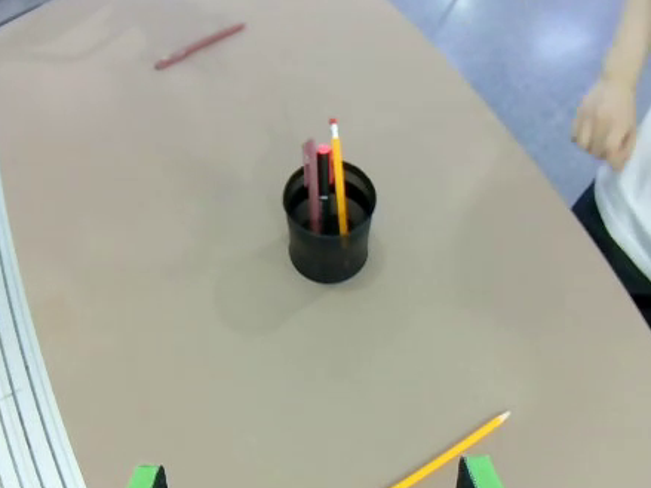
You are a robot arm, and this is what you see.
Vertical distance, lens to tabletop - 50cm
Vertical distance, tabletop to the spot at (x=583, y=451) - 0cm
